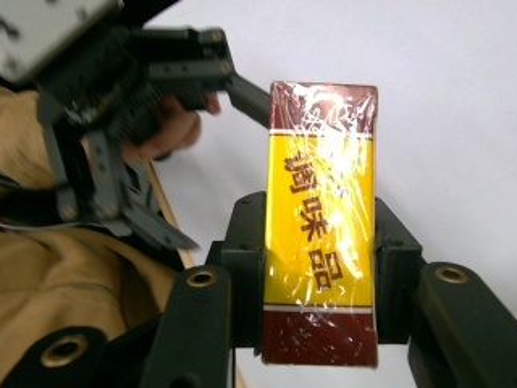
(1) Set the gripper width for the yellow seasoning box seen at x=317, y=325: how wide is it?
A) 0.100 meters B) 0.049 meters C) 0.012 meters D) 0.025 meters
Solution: D
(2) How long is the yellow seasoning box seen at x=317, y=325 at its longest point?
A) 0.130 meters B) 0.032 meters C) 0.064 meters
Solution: C
